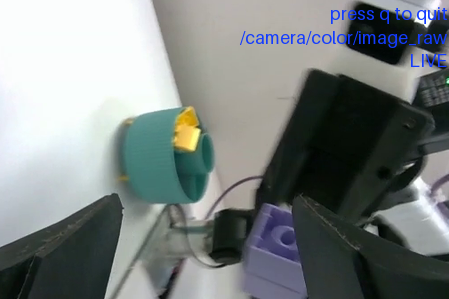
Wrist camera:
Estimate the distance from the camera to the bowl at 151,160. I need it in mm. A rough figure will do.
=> The depth at the bowl at 151,160 is 480 millimeters.
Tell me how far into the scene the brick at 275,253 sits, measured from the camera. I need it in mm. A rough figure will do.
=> Looking through the camera, the brick at 275,253 is about 164 millimeters away.
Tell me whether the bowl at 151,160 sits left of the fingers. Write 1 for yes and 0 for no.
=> 1
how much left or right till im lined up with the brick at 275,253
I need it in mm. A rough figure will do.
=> The left/right displacement of the brick at 275,253 relative to the tool tip is 32 millimeters right.
